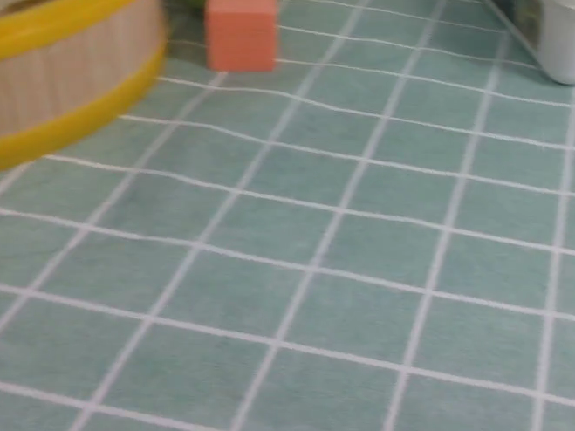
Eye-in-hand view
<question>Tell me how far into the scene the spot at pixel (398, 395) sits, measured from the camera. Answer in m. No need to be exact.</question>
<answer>0.27 metres</answer>
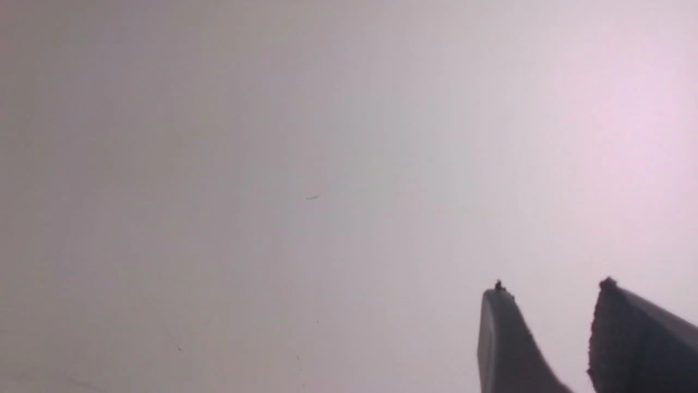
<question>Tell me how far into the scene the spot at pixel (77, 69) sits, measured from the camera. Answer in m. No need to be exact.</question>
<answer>0.74 metres</answer>
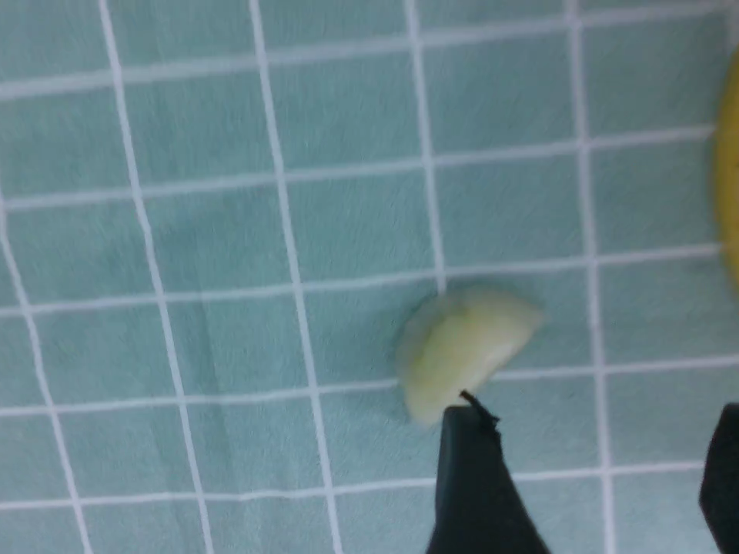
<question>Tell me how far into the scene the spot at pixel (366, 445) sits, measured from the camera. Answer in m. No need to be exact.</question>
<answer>0.25 metres</answer>
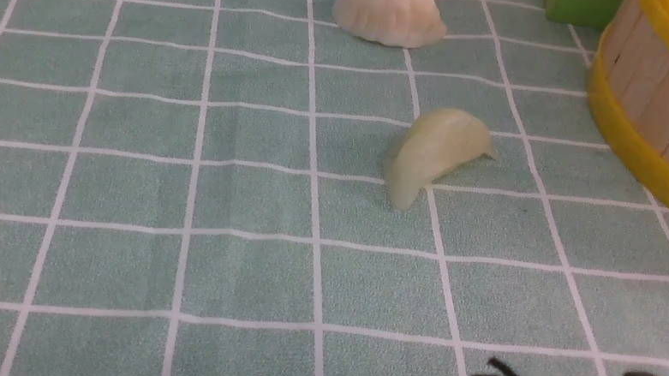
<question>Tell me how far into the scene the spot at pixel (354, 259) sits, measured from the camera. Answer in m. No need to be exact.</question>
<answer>0.28 metres</answer>
